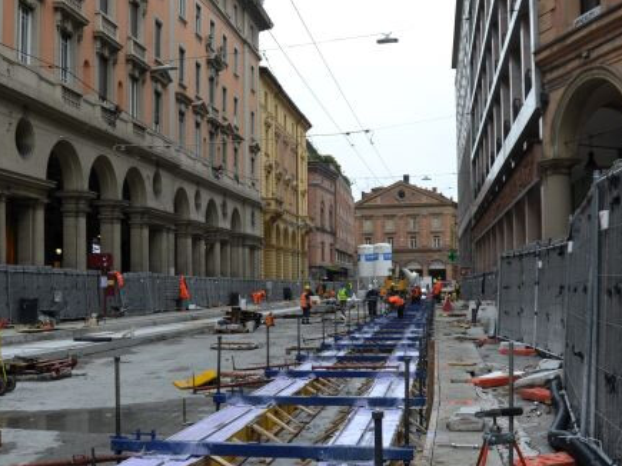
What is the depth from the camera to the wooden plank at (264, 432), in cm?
732.2
